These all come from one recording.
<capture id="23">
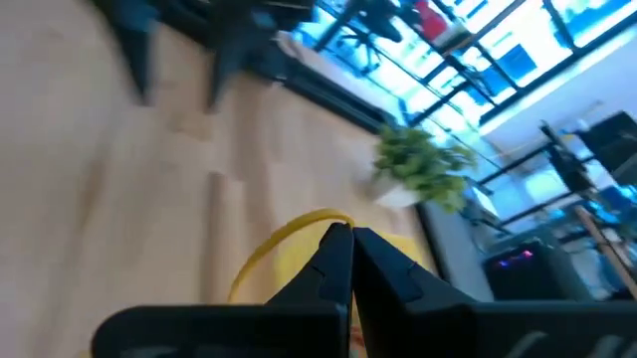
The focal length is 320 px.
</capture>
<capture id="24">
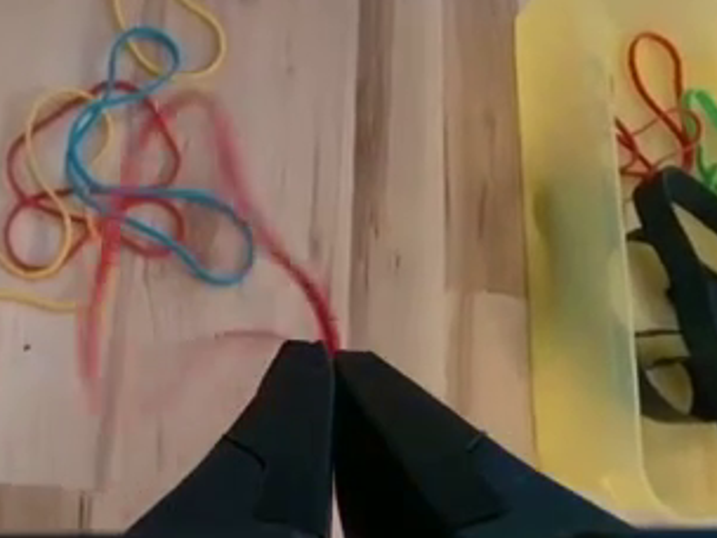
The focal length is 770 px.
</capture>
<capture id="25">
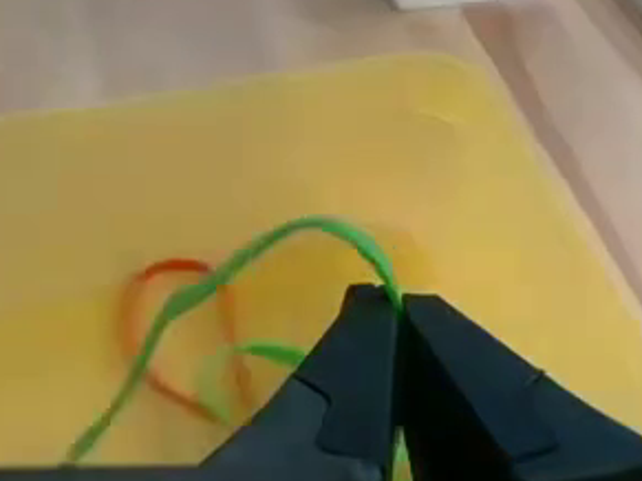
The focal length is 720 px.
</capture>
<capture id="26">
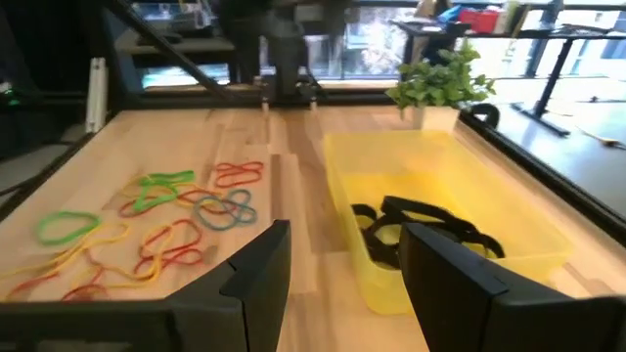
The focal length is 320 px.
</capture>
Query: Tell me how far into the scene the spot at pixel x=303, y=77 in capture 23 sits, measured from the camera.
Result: That's 1.9 ft.
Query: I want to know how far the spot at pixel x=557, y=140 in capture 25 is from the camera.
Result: Approximately 0.9 ft.
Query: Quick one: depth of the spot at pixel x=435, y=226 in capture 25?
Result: Looks like 0.8 ft.
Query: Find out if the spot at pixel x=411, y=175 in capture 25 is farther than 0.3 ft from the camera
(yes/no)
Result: yes
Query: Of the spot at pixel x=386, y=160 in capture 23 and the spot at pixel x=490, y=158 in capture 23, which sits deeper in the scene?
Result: I'd go with the spot at pixel x=490, y=158 in capture 23.
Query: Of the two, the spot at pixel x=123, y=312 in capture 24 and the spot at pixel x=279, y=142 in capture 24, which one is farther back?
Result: The spot at pixel x=279, y=142 in capture 24 is further away.
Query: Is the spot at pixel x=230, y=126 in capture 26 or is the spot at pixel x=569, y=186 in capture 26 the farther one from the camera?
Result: The spot at pixel x=230, y=126 in capture 26 is the farther one.
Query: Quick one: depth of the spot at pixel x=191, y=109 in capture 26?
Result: Roughly 2.3 ft.
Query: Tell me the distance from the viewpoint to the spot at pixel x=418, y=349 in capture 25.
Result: Looks like 0.3 ft.
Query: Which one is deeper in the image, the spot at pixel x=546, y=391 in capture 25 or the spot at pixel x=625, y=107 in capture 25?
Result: The spot at pixel x=625, y=107 in capture 25.
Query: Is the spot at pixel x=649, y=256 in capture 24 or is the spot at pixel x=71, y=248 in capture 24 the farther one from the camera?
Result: I think the spot at pixel x=649, y=256 in capture 24.
